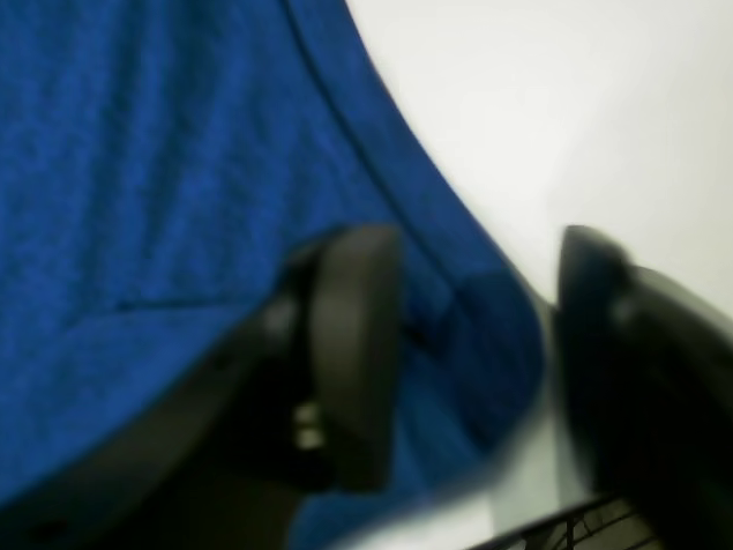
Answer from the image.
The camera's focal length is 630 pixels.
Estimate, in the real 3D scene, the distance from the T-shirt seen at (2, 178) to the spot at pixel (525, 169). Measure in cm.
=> about 17.2 cm
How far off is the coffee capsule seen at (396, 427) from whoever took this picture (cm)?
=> not in this picture
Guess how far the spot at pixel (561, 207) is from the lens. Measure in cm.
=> about 14.1 cm
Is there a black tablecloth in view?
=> no
